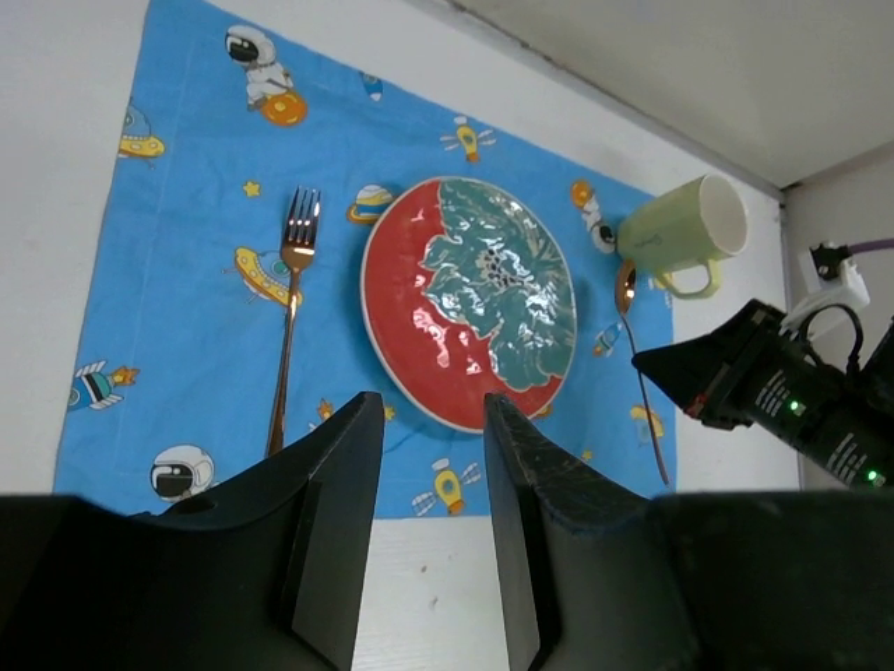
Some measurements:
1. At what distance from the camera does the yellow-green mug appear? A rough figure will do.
It's 52 centimeters away.
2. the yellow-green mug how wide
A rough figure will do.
It measures about 10 centimeters.
